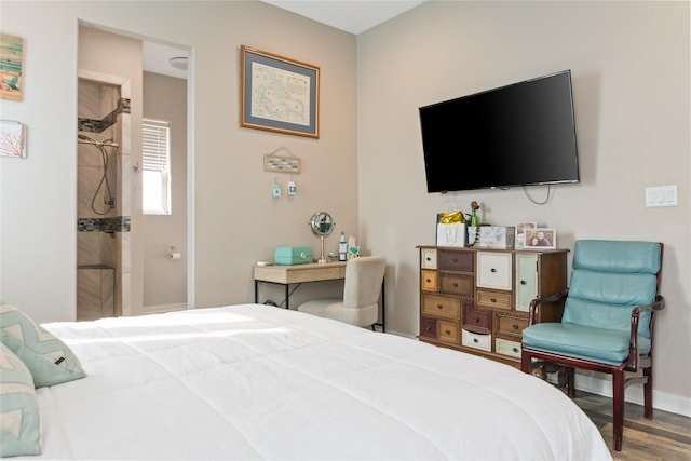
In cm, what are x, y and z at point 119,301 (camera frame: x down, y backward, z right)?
(66, -424, -209)

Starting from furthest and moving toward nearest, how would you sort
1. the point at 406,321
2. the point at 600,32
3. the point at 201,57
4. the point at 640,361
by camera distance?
the point at 406,321, the point at 201,57, the point at 600,32, the point at 640,361

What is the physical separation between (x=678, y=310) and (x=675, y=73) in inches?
54.0

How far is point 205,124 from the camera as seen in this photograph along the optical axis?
366cm

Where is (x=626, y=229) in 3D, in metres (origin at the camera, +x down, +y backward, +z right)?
(-0.01, -2.85, 1.75)

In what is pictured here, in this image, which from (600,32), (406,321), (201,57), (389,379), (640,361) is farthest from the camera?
(406,321)

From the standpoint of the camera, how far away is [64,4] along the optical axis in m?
3.01

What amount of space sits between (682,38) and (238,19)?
125 inches

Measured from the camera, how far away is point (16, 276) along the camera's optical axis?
9.29ft

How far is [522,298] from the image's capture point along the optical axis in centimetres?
296

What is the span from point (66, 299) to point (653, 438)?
3.53 meters

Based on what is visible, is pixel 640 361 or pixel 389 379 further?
pixel 640 361

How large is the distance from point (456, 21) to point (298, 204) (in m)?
2.08

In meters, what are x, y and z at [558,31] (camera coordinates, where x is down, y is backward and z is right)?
(-1.38, -3.19, 1.48)

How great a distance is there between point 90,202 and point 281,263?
2.15 meters

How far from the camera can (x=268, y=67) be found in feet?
13.2

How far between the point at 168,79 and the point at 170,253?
216 cm

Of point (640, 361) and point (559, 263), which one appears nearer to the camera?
point (640, 361)

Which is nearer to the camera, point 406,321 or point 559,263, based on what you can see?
point 559,263

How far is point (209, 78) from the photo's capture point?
3.69 metres

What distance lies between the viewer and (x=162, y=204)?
18.6 ft

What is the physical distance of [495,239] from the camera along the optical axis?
3.30m

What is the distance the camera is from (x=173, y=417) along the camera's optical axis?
1.01 m
